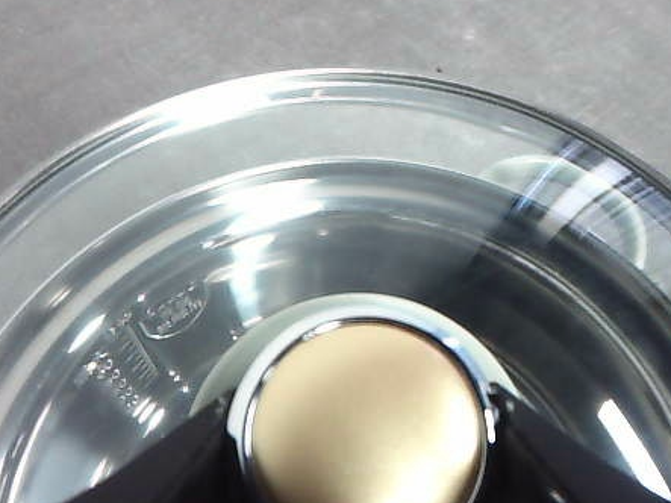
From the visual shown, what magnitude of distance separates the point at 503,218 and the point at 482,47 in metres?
0.329

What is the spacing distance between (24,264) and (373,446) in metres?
0.104

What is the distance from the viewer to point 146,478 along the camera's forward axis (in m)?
0.094

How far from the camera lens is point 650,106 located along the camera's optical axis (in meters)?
0.446

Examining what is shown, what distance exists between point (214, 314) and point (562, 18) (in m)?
0.407

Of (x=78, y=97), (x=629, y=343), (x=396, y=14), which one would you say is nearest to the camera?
(x=629, y=343)

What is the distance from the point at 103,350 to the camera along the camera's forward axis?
6.78 inches

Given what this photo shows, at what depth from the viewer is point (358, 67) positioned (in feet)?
1.525

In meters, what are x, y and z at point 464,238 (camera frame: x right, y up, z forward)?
(0.034, 0.003, 0.182)

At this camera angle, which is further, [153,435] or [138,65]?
[138,65]

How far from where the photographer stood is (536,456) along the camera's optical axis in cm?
9.7

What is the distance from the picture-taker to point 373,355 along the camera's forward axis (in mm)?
109

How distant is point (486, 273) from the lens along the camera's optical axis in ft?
0.590

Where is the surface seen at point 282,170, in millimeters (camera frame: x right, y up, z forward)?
(-14, 21, 182)

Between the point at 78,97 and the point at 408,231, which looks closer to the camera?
the point at 408,231

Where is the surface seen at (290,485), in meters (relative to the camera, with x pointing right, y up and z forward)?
(-0.007, -0.035, 0.101)

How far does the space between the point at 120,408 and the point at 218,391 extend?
5.9cm

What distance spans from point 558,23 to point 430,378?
0.442 meters

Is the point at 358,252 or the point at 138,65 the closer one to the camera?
the point at 358,252

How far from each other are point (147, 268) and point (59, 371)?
0.032 metres

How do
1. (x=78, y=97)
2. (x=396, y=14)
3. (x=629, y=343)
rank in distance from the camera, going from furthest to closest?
(x=396, y=14), (x=78, y=97), (x=629, y=343)

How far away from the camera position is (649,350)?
16.3 cm

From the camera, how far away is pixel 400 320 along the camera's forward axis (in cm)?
11.4
